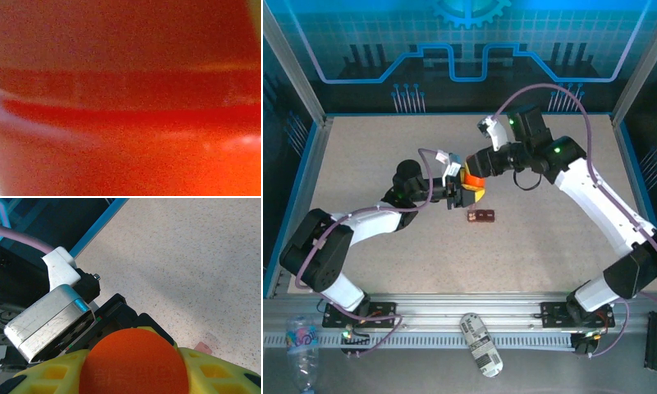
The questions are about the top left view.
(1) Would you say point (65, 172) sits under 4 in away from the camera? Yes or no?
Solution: yes
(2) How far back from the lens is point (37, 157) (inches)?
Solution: 1.8 in
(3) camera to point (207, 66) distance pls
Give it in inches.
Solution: 1.6 in
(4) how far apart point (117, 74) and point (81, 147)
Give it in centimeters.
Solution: 1.1 cm
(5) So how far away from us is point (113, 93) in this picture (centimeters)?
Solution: 4.4 cm
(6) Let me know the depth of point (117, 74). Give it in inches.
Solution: 1.7 in
